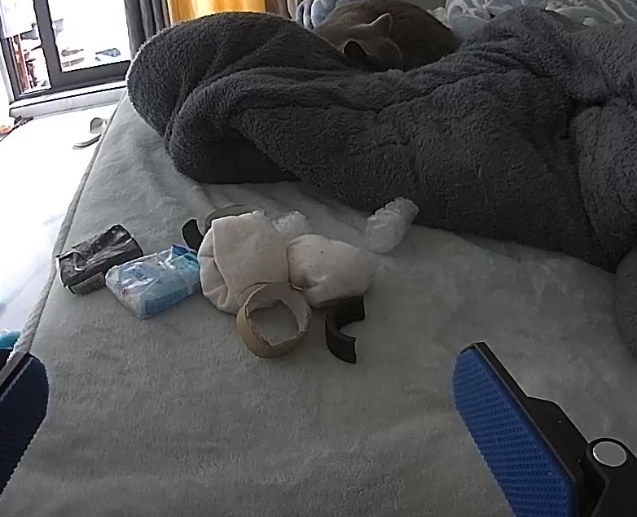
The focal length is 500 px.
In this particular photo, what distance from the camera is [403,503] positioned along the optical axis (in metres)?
0.241

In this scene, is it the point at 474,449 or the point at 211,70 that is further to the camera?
the point at 211,70

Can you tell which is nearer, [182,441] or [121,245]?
[182,441]

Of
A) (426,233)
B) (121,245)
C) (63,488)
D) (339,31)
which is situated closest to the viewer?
(63,488)

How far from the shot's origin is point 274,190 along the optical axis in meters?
0.549

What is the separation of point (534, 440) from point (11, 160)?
210.4cm

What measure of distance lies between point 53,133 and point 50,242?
92.2cm

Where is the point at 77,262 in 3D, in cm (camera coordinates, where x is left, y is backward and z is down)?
(20.4, -39.3, 0.7)

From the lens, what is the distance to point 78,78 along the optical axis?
7.341 ft

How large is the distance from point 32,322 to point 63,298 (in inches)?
1.38

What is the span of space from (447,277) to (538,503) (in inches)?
13.22

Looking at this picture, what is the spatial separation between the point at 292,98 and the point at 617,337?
375 millimetres

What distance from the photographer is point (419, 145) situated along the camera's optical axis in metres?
0.470

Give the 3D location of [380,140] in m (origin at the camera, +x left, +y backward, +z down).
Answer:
(-0.063, -0.481, -0.114)

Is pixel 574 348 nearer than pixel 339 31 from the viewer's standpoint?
Yes

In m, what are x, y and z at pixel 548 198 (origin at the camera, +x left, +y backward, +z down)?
(-0.212, -0.421, -0.050)

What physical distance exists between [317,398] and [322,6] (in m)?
0.741

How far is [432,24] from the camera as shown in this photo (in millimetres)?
736

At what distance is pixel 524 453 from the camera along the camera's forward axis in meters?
0.085

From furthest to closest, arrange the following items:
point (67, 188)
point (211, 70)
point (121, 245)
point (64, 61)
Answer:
point (64, 61) > point (67, 188) > point (211, 70) > point (121, 245)

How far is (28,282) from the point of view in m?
1.101

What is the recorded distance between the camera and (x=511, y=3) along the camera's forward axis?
881 mm

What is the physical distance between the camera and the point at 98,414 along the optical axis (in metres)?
0.283
